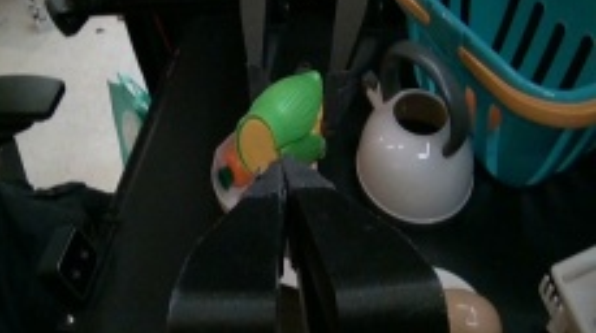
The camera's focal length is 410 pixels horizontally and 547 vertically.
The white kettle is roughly 4 in across.
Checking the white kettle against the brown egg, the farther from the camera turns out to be the white kettle.
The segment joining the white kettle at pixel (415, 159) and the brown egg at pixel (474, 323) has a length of 5 in.
